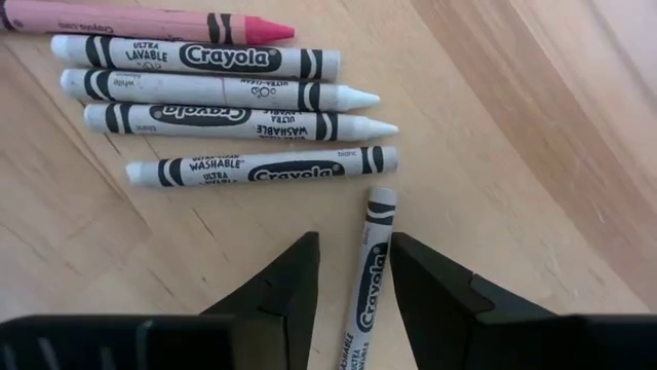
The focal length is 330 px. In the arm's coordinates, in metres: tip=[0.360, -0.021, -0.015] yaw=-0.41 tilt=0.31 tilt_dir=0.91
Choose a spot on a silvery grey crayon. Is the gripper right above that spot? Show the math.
Silvery grey crayon: at (101, 51)
Where the gripper would land: (359, 243)
Gap right in the picture ≈ -0.075 m
Gap up in the picture ≈ 0.058 m
Picture right, in the arm's axes = (cos(yaw), sin(yaw)) = (cos(-0.41), sin(-0.41)) = (0.917, -0.399)
Picture up, in the arm's axes = (-sin(yaw), cos(yaw)) = (0.399, 0.917)
Move = gap right × picture right + gap up × picture up = -0.075 × (0.917, -0.399) + 0.058 × (0.399, 0.917) = (-0.046, 0.083) m
Goal = tip + move = (0.360, -0.021) + (-0.046, 0.083) = (0.314, 0.062) m
Distance to move = √((-0.046)² + 0.083²) = 0.095 m
Lined up (within 0.02 m)? 0.095 ≥ 0.02, so no
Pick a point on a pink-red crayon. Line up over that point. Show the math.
Pink-red crayon: at (37, 16)
Where the gripper would land: (359, 243)
Gap right in the picture ≈ -0.092 m
Gap up in the picture ≈ 0.066 m
Picture right, in the arm's axes = (cos(yaw), sin(yaw)) = (cos(-0.41), sin(-0.41)) = (0.917, -0.399)
Picture up, in the arm's axes = (-sin(yaw), cos(yaw)) = (0.399, 0.917)
Move = gap right × picture right + gap up × picture up = -0.092 × (0.917, -0.399) + 0.066 × (0.399, 0.917) = (-0.058, 0.097) m
Goal = tip + move = (0.360, -0.021) + (-0.058, 0.097) = (0.302, 0.076) m
Distance to move = √((-0.058)² + 0.097²) = 0.113 m
Already lined up (within 0.02 m)? 0.113 ≥ 0.02, so no
